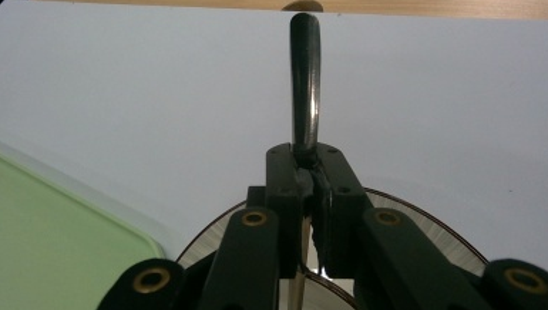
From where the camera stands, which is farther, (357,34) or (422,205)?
(357,34)

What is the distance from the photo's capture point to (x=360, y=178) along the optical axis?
0.639ft

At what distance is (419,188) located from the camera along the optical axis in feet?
0.60

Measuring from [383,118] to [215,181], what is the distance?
0.13 metres

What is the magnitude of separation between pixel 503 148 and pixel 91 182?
306mm

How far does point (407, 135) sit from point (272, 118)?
0.10 m

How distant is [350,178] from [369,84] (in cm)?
15.6

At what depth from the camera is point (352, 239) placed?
0.260ft

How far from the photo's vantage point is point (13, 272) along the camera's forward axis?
0.25 metres

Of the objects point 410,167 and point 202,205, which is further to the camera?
point 202,205

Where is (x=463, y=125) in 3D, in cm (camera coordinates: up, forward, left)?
(1.8, 18.9, -11.7)

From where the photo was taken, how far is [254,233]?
0.07m

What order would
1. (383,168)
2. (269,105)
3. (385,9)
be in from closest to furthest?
1. (383,168)
2. (269,105)
3. (385,9)

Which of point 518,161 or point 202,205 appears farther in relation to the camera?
point 202,205

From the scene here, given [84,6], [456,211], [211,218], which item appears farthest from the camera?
[84,6]

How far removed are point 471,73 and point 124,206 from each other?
0.27 m

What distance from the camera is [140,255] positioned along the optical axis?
217 mm

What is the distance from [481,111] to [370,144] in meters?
0.07

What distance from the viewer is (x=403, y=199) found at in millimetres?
178

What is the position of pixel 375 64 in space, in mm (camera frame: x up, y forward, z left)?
(68, 230, -76)

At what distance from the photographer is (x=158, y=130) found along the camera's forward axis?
0.891 feet

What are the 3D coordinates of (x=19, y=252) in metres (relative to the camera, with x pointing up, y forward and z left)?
(-0.081, 0.256, 0.211)

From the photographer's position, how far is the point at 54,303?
222 millimetres
